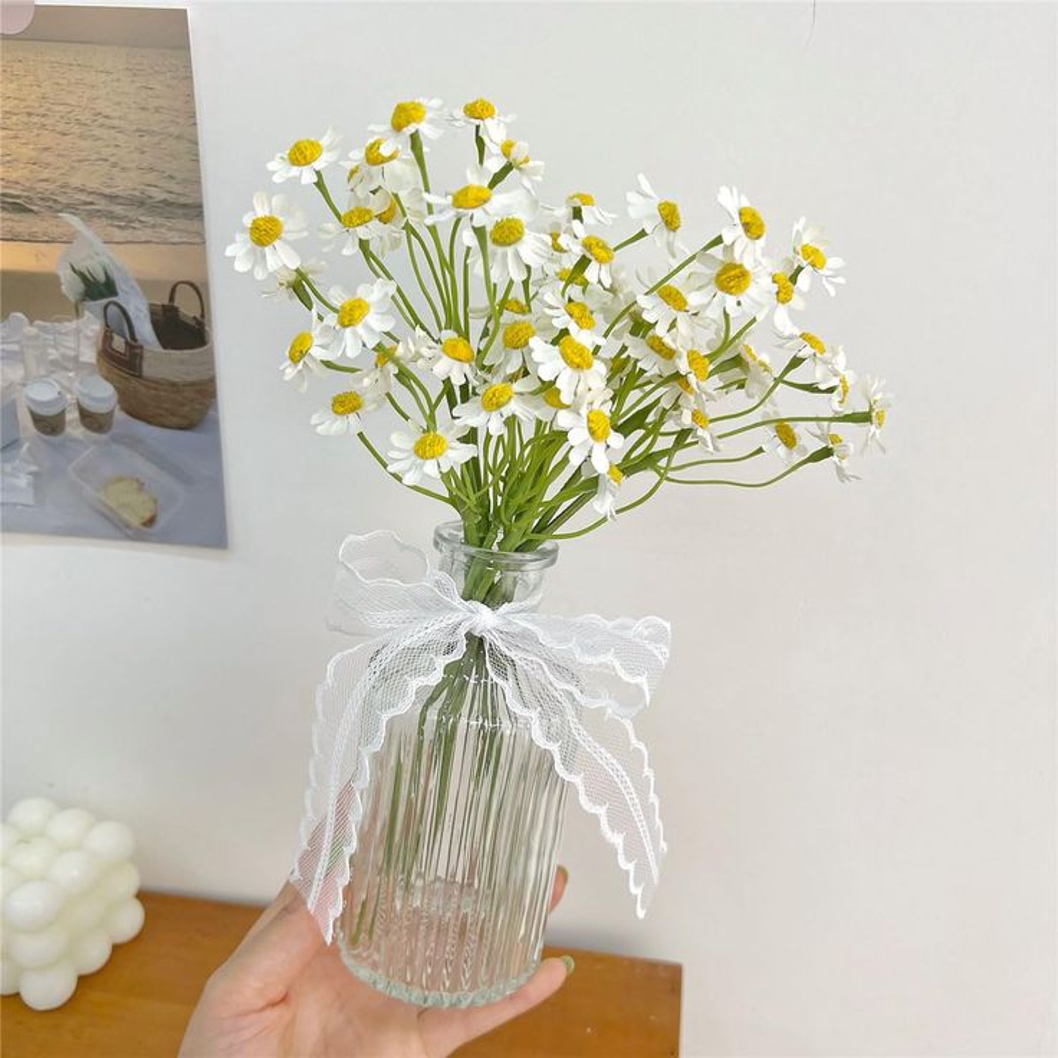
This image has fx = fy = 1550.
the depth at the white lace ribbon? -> around 49.4 centimetres
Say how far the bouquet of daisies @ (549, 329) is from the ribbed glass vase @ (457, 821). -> around 16.5 centimetres
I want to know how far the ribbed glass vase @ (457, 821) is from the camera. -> around 50.9 centimetres
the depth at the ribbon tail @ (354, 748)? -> around 50.9 centimetres
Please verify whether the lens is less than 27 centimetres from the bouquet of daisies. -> no
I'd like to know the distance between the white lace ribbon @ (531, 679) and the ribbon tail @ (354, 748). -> around 6.5 centimetres
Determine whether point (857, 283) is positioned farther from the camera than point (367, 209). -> yes
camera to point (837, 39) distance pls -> around 53.4 centimetres
